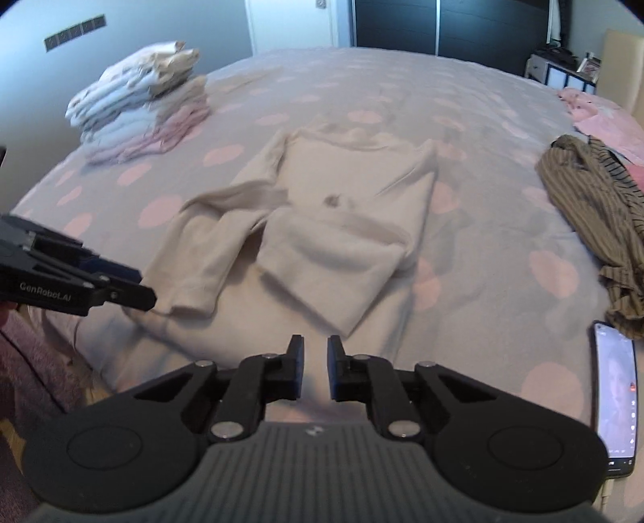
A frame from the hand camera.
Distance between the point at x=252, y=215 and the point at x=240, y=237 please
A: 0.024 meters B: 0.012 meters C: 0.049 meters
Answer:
A: 0.024 meters
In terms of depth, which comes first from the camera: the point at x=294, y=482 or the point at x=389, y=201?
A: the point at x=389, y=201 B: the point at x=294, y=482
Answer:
B: the point at x=294, y=482
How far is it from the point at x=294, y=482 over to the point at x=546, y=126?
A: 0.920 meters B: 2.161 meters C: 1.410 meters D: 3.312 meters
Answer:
A: 0.920 meters
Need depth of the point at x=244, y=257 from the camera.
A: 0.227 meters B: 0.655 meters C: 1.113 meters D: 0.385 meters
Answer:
A: 0.227 meters
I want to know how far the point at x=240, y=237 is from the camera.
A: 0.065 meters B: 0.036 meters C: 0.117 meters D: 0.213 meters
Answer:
D: 0.213 meters
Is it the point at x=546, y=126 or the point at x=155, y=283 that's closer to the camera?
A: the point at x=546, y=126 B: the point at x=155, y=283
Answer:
B: the point at x=155, y=283
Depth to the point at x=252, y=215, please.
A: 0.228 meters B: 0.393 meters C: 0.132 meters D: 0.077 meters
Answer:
A: 0.228 meters
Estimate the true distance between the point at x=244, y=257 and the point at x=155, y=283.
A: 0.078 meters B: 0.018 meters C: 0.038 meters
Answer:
A: 0.078 meters
